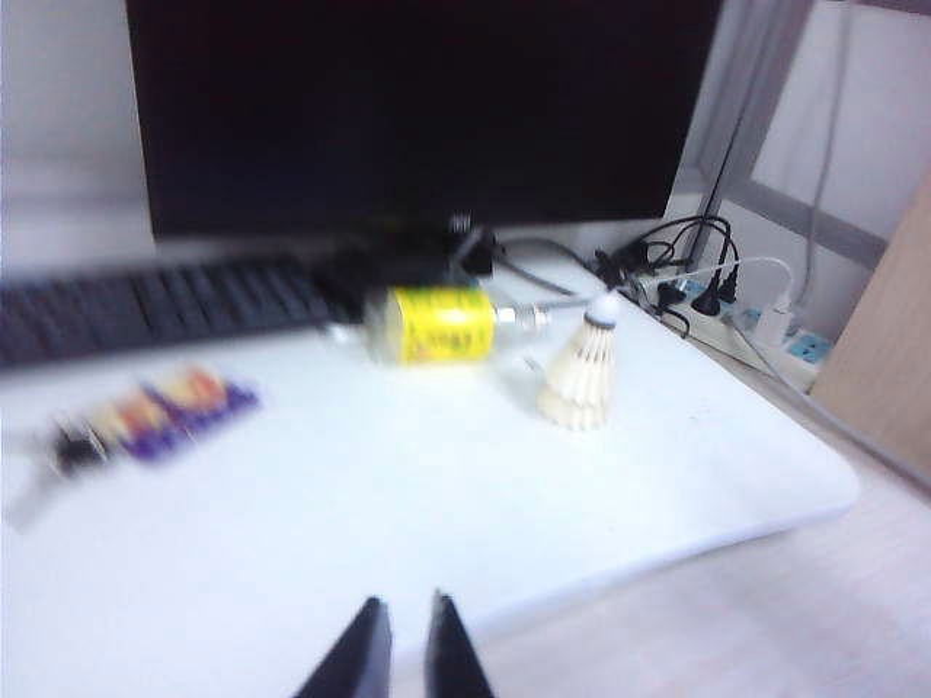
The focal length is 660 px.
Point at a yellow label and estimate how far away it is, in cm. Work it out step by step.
Pixel: (447, 320)
Endpoints: (403, 325), (493, 322)
Size in pixels = sqrt((493 - 403)^2 + (325 - 322)^2) = 90 px
Physical size ≈ 8.2 cm
Depth = focal length * physical size / size in pixels = 660 * 8.2 / 90 = 60.1 cm
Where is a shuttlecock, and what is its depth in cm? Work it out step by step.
Pixel: (573, 400)
Endpoints: (569, 427), (590, 304)
Size in pixels = sqrt((590 - 569)^2 + (427 - 304)^2) = 125 px
Physical size ≈ 10.4 cm
Depth = focal length * physical size / size in pixels = 660 * 10.4 / 125 = 54.9 cm
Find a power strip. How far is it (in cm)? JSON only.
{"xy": [803, 352], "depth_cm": 78.8}
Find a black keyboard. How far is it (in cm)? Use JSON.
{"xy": [79, 316], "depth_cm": 51.8}
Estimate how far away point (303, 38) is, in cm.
49.8
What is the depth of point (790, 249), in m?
0.88
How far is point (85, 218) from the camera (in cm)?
57.7
